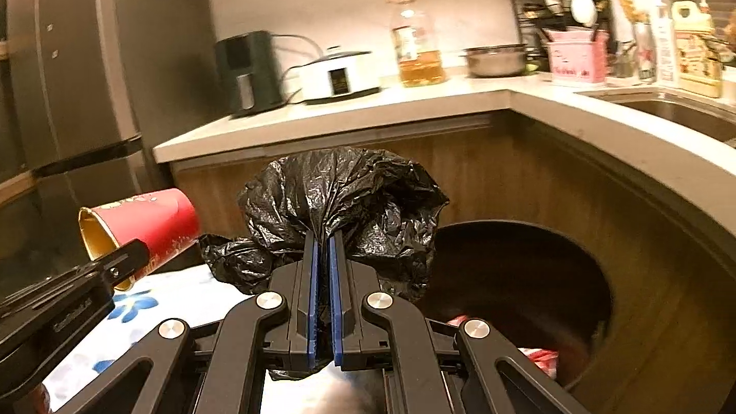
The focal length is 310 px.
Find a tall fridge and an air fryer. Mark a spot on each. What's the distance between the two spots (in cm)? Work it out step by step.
Tall fridge: pixel (86, 42), depth ≈ 64.8 cm
Air fryer: pixel (250, 73), depth ≈ 106.9 cm
Gap across the image ≈ 41.3 cm
Depth gap = 106.9 - 64.8 = 42.1 cm
Distance = √(gap across the image² + depth gap²) = √(41.3² + 42.1²) = 59.0 cm
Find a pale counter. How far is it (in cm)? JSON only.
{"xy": [378, 114], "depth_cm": 71.7}
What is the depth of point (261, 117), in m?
0.939
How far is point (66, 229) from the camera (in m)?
0.902
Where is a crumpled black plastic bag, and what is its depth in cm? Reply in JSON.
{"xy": [342, 206], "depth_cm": 12.7}
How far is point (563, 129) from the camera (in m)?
0.408
